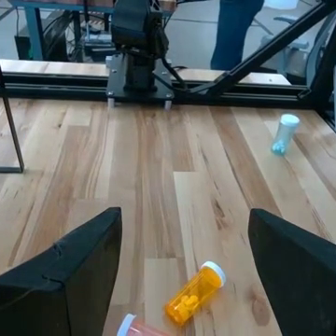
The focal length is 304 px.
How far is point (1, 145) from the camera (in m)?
0.45
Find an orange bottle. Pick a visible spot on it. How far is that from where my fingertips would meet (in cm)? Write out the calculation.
Where the fingertips would meet: at (191, 223), depth ~ 11.0 cm
Orange bottle: at (194, 291), depth ~ 28.4 cm
Ahead = object depth - fingertip depth = 28.4 - 11.0 = 17.4 cm
Right of the fingertips ~ 1.9 cm
Down from the fingertips ~ 9.5 cm
Total distance = sqrt(ahead**2 + right**2 + down**2) = sqrt(17.4**2 + 1.9**2 + 9.5**2) = 19.9 cm
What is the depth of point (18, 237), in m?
0.33
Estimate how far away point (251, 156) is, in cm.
48.0
